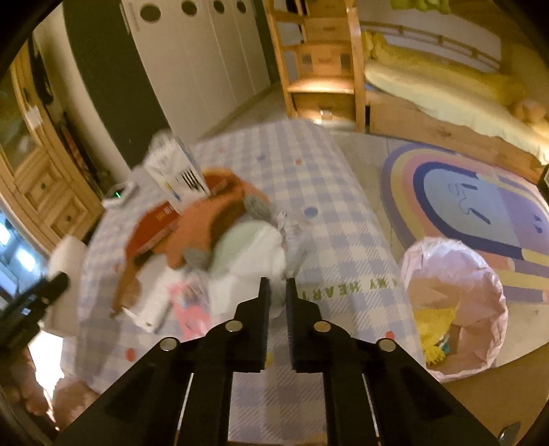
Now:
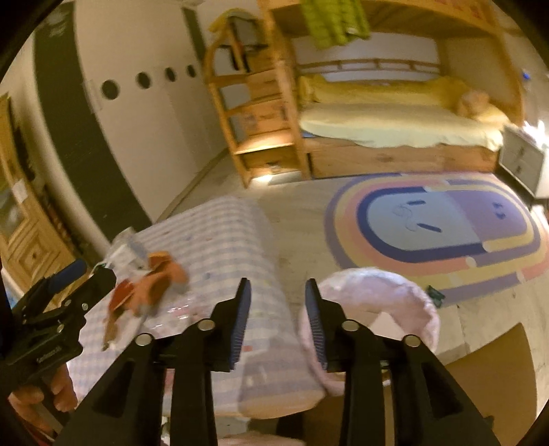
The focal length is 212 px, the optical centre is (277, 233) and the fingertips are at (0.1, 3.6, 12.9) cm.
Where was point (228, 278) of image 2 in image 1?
[343, 220]
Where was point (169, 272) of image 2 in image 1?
[242, 197]
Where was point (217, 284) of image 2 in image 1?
[326, 226]
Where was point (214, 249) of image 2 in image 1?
[309, 176]
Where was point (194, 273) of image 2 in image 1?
[281, 205]
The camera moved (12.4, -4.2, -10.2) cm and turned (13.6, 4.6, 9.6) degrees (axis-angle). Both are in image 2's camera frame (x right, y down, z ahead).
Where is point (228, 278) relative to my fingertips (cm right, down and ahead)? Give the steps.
Same point in image 1: (343, 220)
Lens distortion: small
Corrected for the turn = (343, 220) rotated by (-13.6, -4.6, -9.6) degrees = (326, 261)
Disparity in x = 326 - 228 = 98 px
Pixels from centre = 326 - 277 = 49 px
Depth = (focal length * move right - pixels from centre * move ahead) / disparity = (212 * 12.4 - 49 * (-10.2)) / 98 = (2628.8 - (-499.8)) / 98 = 3128.6 / 98 = 31.9 cm
Right of the camera: about -7.6 cm
Down from the camera: about 7.0 cm
From the fingertips = (right, down, depth) - fingertips = (-7.6, 7.0, 31.9) - (0.1, 3.6, 12.9) = (-7.7, 3.4, 19.0) cm
Between the fingers? no
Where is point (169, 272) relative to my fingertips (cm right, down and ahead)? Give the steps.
Same point in image 1: (242, 197)
Lens distortion: too large to triangulate
Depth by eye: about 31.0 cm
Right of the camera: about -17.6 cm
Down from the camera: about 6.3 cm
From the fingertips = (right, down, depth) - fingertips = (-17.6, 6.3, 31.0) - (0.1, 3.6, 12.9) = (-17.7, 2.7, 18.1) cm
Between the fingers? no
